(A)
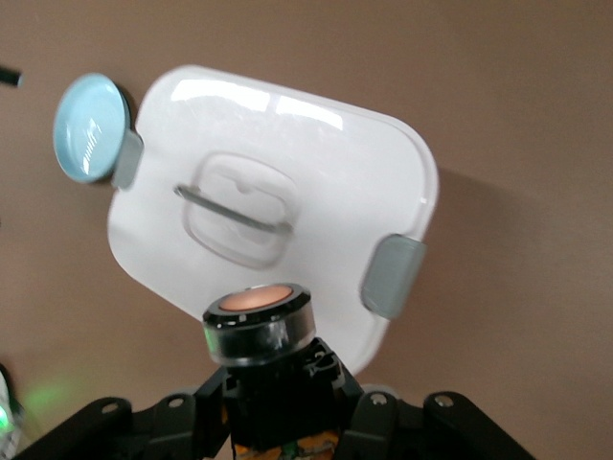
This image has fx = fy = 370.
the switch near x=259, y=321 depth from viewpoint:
0.117 meters.
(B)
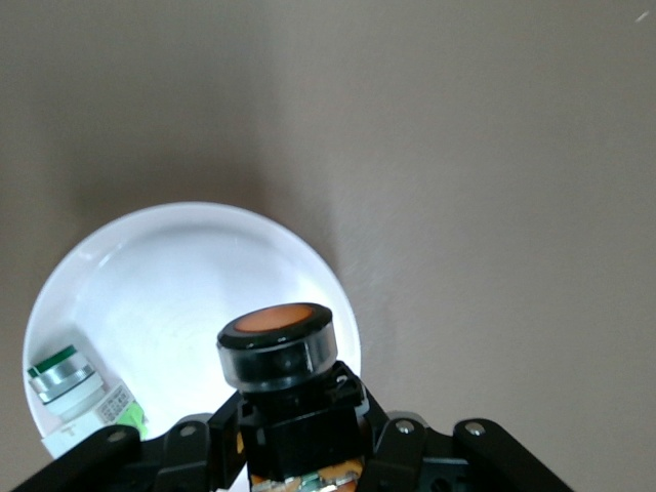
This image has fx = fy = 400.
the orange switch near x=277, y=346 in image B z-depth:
0.112 meters.
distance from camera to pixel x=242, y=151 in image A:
0.352 meters.
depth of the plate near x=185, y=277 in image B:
0.224 meters.
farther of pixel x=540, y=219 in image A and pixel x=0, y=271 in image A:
Pixel x=0, y=271 in image A.
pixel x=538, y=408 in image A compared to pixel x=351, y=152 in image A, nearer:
Pixel x=351, y=152 in image A.
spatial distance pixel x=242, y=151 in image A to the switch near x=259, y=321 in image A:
0.261 meters.
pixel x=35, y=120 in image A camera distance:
0.731 meters.
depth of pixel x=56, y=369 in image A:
0.687 meters.
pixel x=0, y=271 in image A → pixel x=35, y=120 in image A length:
0.324 meters.
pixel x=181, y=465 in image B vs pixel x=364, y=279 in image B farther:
Pixel x=364, y=279 in image B.
